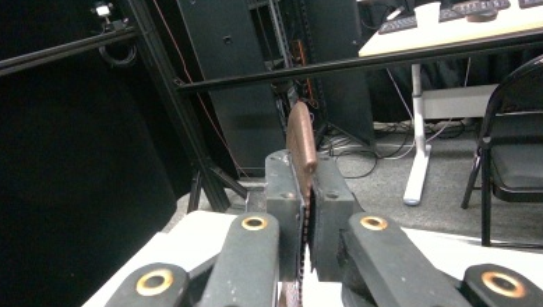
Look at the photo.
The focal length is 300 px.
- Let me know how far beyond the surface at column 150, row 28 the surface at column 365, row 99 sits along the viewing direction.
[A] 2.3 ft
[B] 1.1 ft
[C] 4.9 ft
- B
- Estimate the camera's range to the surface at column 279, row 127.
[A] 5.4 ft
[B] 2.5 ft
[C] 1.2 ft
- A
- Is the surface at column 423, row 196 in excess of 8.1 ft from the lens?
[A] Yes
[B] No
- B
- What's the distance to the surface at column 198, row 96 from the camera position?
[A] 4.9 ft
[B] 2.2 ft
- A
